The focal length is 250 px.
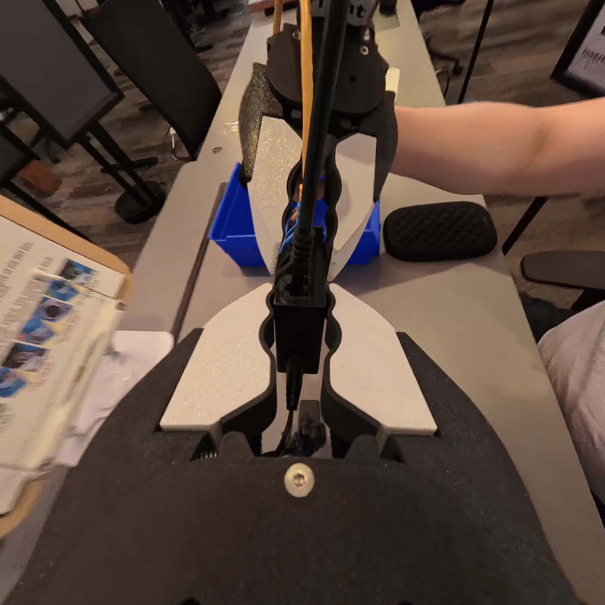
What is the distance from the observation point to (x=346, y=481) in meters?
0.05

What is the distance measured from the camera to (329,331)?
103 mm

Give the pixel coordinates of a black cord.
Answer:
(322, 98)

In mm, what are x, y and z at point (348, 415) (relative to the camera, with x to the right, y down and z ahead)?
(12, 30, 68)

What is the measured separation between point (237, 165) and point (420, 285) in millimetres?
439

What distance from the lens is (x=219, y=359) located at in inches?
3.20

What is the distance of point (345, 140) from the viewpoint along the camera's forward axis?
0.15m

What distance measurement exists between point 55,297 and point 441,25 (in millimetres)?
3587

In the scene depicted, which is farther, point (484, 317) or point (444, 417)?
point (484, 317)

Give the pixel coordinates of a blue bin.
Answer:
(232, 235)

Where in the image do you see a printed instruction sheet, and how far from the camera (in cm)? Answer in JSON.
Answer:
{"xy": [42, 294], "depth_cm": 30.2}

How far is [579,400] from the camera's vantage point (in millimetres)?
332

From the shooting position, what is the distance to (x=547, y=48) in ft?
6.01

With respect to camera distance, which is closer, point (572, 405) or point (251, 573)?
point (251, 573)

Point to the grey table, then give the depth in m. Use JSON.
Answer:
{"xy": [425, 327], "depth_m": 0.400}

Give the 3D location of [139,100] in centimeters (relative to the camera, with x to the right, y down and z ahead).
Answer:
(-191.2, -236.3, 297.7)

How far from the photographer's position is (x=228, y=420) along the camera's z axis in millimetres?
64

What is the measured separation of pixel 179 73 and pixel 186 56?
12.7 centimetres

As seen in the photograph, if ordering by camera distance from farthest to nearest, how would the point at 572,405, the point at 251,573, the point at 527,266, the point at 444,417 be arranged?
the point at 527,266 → the point at 572,405 → the point at 444,417 → the point at 251,573

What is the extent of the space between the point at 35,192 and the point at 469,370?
343.5 centimetres

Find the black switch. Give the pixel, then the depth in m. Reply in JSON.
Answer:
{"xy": [299, 330], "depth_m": 0.120}

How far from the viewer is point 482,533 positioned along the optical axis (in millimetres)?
43
